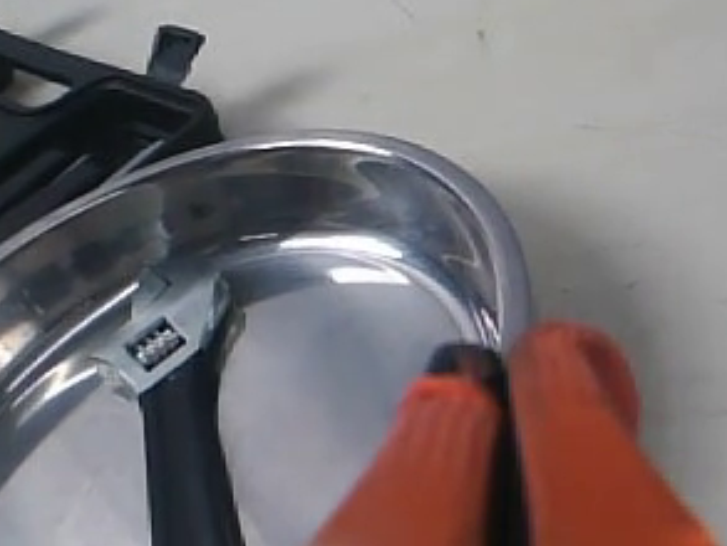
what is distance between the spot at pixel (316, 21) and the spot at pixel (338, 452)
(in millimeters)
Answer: 271
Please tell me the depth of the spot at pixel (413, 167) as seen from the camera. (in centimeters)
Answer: 39.4
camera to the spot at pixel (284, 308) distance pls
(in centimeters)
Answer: 43.3
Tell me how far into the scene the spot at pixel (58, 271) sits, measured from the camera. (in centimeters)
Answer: 45.9
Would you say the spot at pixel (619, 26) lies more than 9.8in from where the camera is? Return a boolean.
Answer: true
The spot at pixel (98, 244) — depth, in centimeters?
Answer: 45.9
